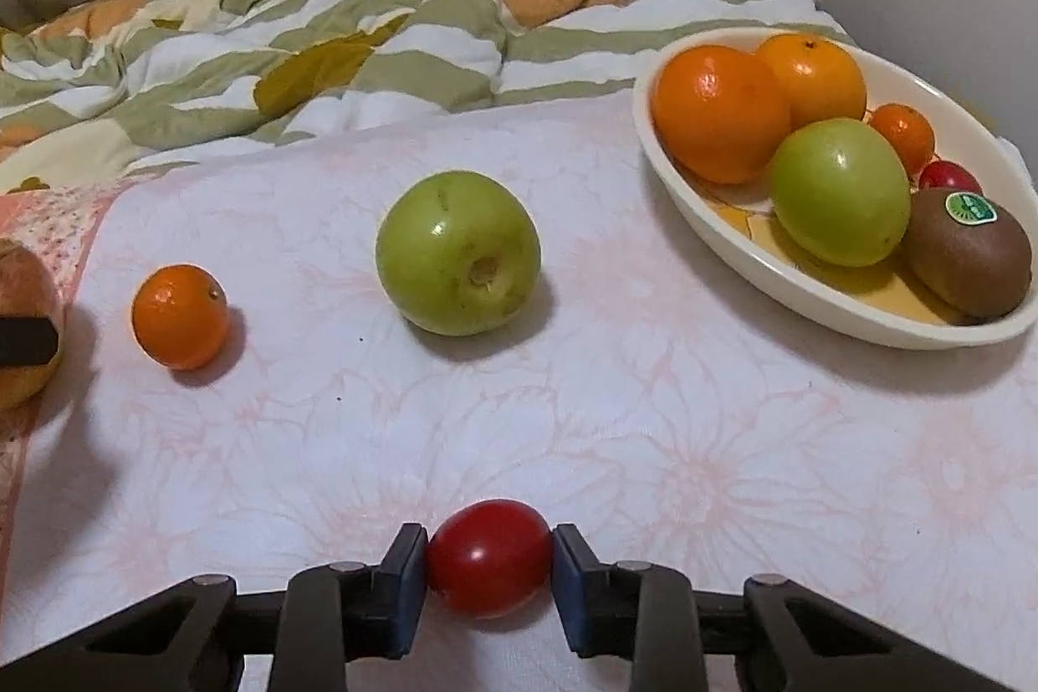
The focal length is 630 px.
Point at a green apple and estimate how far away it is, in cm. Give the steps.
Location: (459, 248)
Edges: (401, 197), (516, 313)
Size in pixels = √((516 - 401)² + (313 - 197)²) = 163 px
Actual size ≈ 5.1 cm
Distance from the camera = focal length · actual size / size in pixels = 630 · 5.1 / 163 = 19.7 cm
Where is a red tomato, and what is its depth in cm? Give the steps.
Location: (487, 557)
Edges: (445, 601), (535, 511)
Size in pixels = √((535 - 445)² + (601 - 511)²) = 127 px
Actual size ≈ 2.9 cm
Distance from the camera = focal length · actual size / size in pixels = 630 · 2.9 / 127 = 14.4 cm
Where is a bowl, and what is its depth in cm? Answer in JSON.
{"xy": [859, 304], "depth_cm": 16.6}
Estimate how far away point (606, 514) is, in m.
0.18
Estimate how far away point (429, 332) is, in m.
0.20
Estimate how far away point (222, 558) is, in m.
0.18
